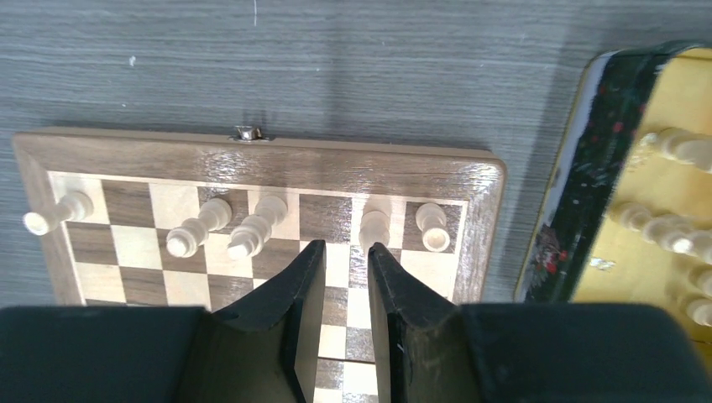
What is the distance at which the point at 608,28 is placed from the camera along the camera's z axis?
18.7 centimetres

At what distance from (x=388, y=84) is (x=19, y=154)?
22.5 centimetres

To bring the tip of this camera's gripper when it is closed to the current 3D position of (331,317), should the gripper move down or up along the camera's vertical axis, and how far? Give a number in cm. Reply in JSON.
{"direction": "down", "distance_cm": 5.5}

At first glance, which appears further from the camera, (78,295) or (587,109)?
(78,295)

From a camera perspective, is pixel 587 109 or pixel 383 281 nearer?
pixel 383 281

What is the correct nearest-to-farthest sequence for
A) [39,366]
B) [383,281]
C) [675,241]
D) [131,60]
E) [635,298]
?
[39,366], [383,281], [675,241], [131,60], [635,298]

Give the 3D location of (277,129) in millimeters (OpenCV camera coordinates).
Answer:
(-45, -47, 222)

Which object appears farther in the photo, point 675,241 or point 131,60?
point 131,60

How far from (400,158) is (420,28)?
0.071 metres

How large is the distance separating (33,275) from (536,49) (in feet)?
1.267

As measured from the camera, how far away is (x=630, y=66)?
0.160 meters

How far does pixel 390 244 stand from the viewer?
0.705 ft

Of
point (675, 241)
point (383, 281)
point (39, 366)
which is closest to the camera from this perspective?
point (39, 366)

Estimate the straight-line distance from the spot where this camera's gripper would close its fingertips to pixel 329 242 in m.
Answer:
0.069

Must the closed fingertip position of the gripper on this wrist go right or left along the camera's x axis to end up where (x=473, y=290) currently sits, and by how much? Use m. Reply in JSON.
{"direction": "right", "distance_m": 0.077}

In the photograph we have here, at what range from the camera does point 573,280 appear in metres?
0.182

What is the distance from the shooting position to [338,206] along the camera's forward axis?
0.209 metres

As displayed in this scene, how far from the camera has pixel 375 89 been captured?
209 mm

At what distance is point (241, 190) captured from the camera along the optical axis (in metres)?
0.211

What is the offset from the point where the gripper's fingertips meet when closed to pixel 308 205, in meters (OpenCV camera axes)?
(-0.022, -0.018, 0.061)

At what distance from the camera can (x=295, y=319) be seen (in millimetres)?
75

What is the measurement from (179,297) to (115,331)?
0.236 m

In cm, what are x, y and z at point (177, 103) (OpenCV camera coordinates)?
(-10.7, -6.3, 22.2)

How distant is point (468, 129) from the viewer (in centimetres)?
21.2

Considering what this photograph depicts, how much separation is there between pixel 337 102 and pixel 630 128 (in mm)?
143

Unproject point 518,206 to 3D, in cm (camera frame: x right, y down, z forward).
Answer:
(10.4, 0.1, 22.5)

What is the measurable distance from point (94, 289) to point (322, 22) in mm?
231
